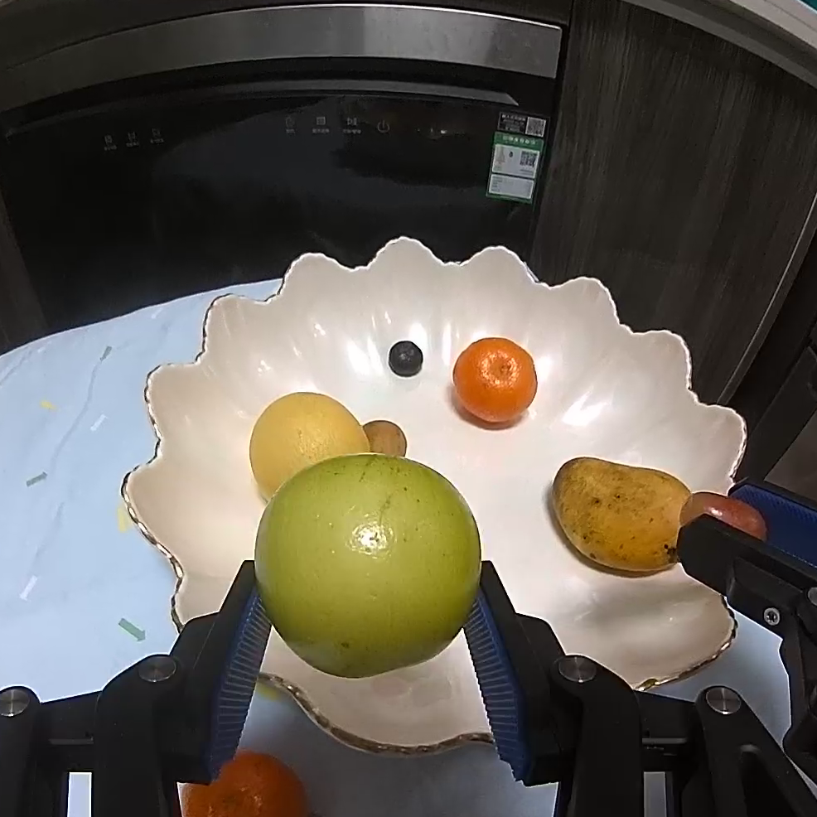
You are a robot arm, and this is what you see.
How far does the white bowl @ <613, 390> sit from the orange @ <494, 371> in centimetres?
7.9 centimeters
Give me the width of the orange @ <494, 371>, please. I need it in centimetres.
4.6 centimeters
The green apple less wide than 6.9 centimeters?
yes
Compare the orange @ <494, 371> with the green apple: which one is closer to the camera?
the green apple
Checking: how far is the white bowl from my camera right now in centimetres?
27.6 centimeters
